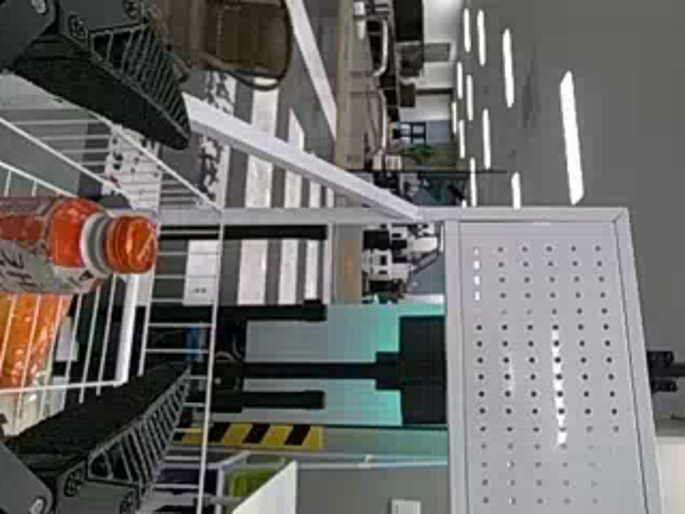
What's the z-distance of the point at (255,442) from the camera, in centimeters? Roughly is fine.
Around 208 centimeters.
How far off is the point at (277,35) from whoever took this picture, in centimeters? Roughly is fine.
Around 186 centimeters.
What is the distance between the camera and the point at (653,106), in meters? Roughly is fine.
Around 2.78 meters.
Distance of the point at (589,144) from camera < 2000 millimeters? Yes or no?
No.
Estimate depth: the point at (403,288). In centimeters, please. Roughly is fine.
Around 890 centimeters.
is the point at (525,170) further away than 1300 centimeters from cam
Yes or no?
No.
